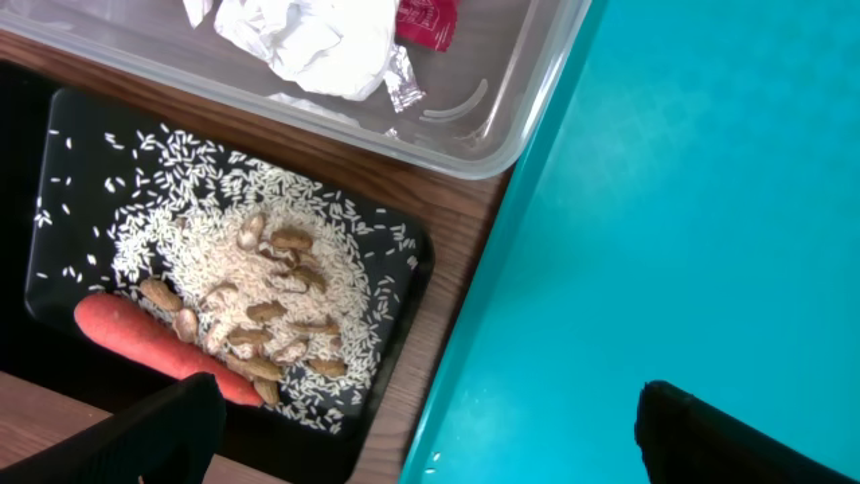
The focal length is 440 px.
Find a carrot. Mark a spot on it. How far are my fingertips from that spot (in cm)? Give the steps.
Where the fingertips would meet: at (427, 398), depth ≈ 9.5 cm
Carrot: at (114, 323), depth ≈ 27.8 cm
Ahead = object depth − fingertip depth = 27.8 − 9.5 = 18.3 cm
Right of the fingertips ≈ -20.3 cm
Down from the fingertips ≈ 1.8 cm
Total distance = √(ahead² + right² + down²) = √(18.3² + (-20.3)² + 1.8²) = 27.4 cm
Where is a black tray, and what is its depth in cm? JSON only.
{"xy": [49, 355], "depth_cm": 29.9}
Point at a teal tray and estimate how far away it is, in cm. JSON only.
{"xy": [669, 268], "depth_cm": 25.9}
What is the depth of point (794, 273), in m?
0.25
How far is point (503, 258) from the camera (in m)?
0.27
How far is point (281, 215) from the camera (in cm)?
27.0
